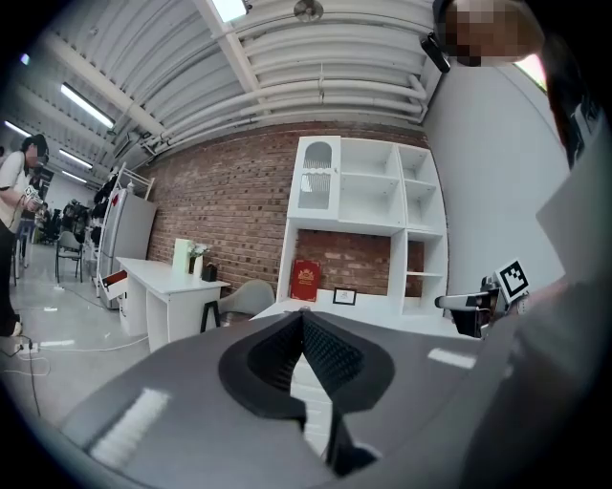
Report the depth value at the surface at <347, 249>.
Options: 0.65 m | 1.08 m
1.08 m
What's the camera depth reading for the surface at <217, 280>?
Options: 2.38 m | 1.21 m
1.21 m
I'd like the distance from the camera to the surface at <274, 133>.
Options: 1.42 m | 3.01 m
1.42 m
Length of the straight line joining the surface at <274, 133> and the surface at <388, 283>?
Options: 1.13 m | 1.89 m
1.89 m
